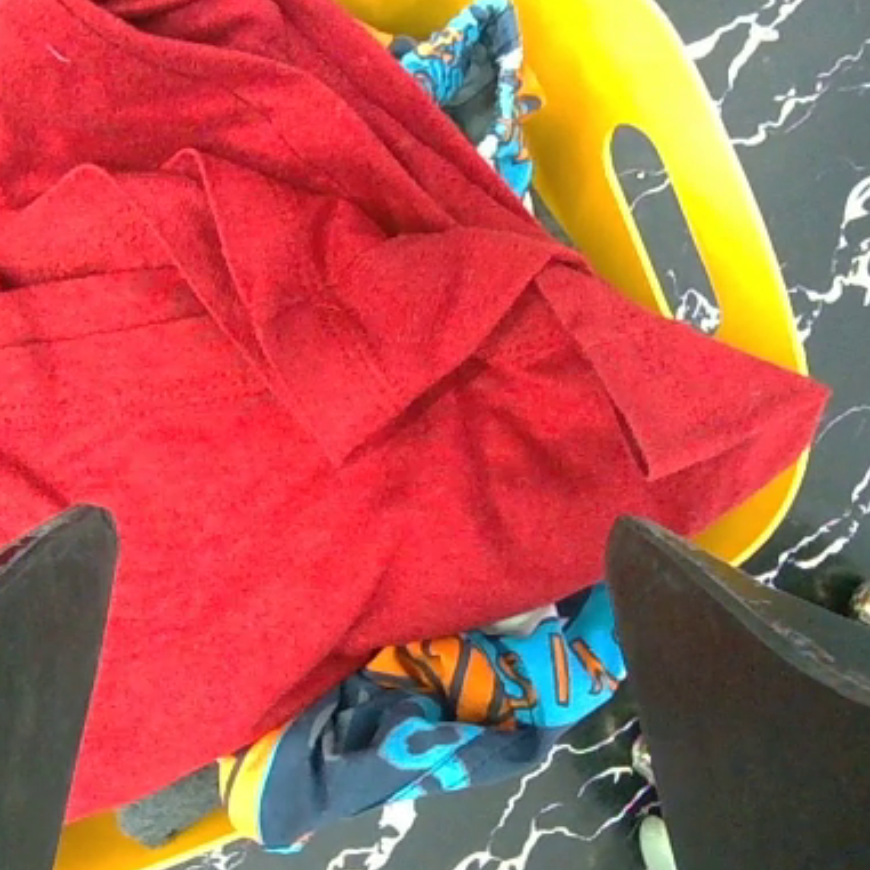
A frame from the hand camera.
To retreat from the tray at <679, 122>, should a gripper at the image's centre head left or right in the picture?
left
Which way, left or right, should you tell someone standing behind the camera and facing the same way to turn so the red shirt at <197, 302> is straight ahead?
left
